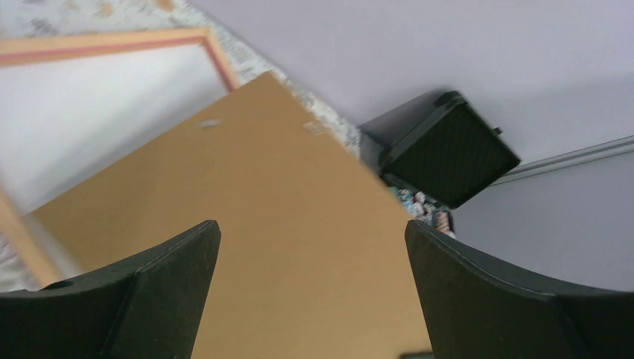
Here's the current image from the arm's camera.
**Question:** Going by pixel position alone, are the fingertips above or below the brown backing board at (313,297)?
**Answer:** above

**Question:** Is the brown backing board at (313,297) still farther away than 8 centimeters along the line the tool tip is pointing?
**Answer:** no

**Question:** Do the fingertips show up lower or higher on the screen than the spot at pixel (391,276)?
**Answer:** higher

